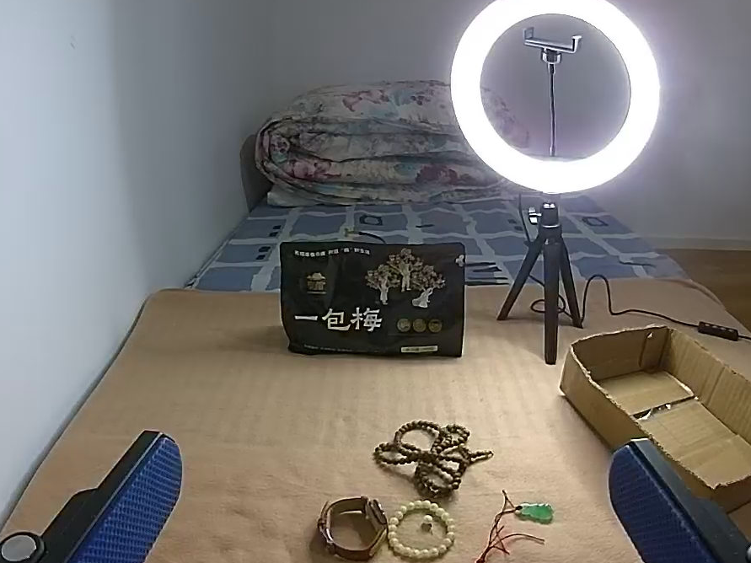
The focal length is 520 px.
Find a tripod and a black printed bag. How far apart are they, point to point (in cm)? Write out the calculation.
Tripod: pixel (549, 244), depth ≈ 66.9 cm
Black printed bag: pixel (347, 297), depth ≈ 66.9 cm
Difference in the image plane ≈ 27.5 cm
Depth difference = 66.9 − 66.9 = 0.0 cm
Total distance = √(difference in the image plane² + depth difference²) = √(27.5² + 0.0²) = 27.5 cm
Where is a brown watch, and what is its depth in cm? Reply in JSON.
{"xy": [367, 506], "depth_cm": 42.5}
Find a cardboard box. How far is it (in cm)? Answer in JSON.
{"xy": [647, 382], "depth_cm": 59.0}
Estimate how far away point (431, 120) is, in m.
1.33
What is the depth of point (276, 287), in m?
0.93
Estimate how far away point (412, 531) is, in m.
0.42
